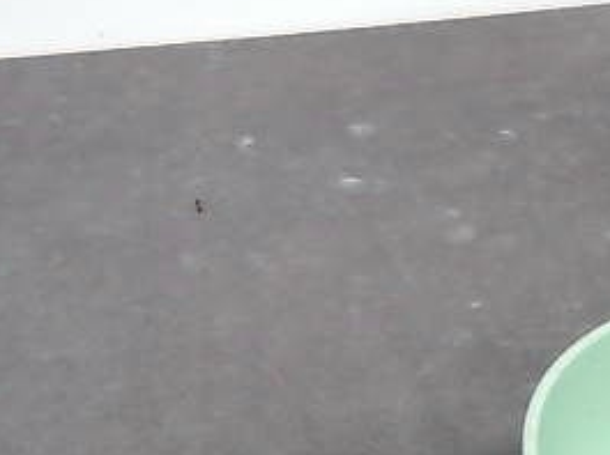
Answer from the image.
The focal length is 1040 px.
**Question:** Is pixel (100, 338) in front of pixel (334, 162), as seen from the camera?
**Answer:** Yes

**Question:** How far from the camera would you say pixel (601, 28) is? Report lengths in centimetres. Round it. Just the number.
**Answer:** 75

**Question:** Please report the distance between the lens and pixel (79, 228). Report lengths in centimetres. Round it. Just the number.
**Answer:** 50

**Question:** How far back from the lens is pixel (530, 378)? Report lengths in centimetres. Round it. Just the number.
**Answer:** 37

